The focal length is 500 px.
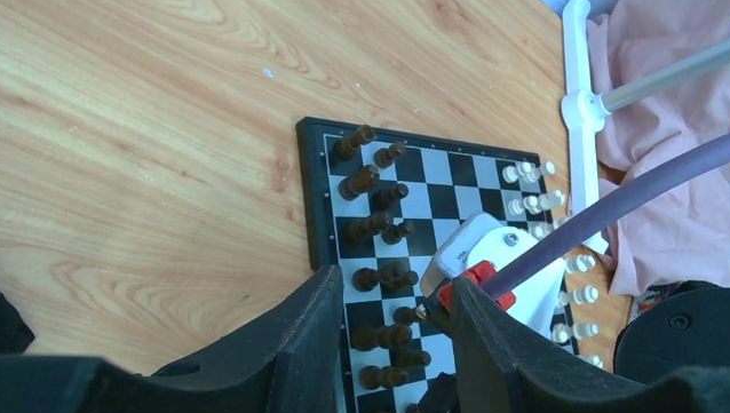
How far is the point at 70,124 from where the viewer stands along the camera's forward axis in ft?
0.979

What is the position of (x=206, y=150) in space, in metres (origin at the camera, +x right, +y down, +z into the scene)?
(-0.106, -0.037, 0.340)

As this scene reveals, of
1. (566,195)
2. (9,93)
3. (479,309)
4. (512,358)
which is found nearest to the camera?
(512,358)

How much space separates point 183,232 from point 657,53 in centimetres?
58.2

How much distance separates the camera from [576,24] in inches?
25.74

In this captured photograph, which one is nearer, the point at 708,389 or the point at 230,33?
the point at 708,389

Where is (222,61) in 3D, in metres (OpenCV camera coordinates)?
(-0.102, -0.104, 0.365)

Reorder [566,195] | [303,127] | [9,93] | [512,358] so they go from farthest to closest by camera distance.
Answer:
[566,195]
[303,127]
[9,93]
[512,358]

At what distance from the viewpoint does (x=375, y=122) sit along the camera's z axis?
0.430m

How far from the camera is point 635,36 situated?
0.620 metres

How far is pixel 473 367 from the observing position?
0.095 meters

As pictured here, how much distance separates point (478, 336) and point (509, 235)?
0.117 meters

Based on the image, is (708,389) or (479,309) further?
(479,309)

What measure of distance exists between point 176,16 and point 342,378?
10.79 inches

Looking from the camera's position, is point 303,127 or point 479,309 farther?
point 303,127

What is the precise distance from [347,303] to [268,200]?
9.1 cm

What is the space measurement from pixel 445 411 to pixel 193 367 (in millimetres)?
157

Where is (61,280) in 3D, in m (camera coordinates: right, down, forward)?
(-0.163, 0.040, 0.274)

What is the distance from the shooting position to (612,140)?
2.006 ft

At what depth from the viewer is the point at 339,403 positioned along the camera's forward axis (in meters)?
0.324

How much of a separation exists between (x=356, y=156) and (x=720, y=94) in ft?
1.493

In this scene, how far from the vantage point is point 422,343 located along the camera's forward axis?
0.373 m

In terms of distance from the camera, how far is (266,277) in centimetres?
33.8
